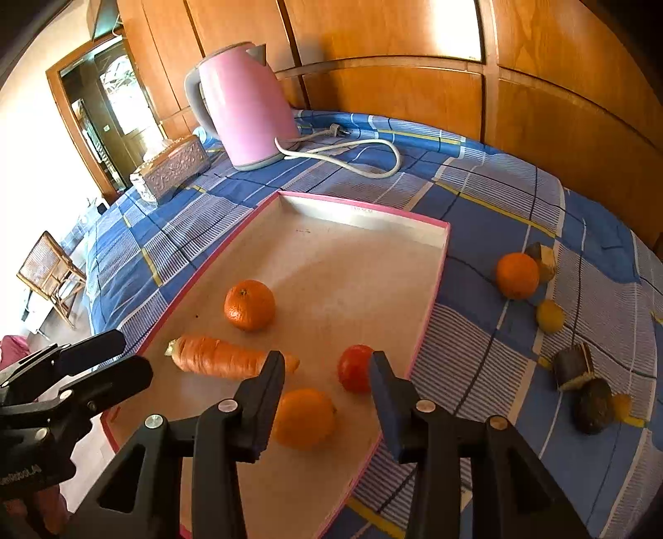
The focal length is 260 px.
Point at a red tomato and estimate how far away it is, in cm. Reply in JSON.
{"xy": [353, 363], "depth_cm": 14.6}
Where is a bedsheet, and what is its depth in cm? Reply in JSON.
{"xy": [482, 362], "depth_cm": 15.0}
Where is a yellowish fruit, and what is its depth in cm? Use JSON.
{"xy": [305, 420], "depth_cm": 12.4}
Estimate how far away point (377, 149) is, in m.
0.354
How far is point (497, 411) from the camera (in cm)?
12.7
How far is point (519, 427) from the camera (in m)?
0.115
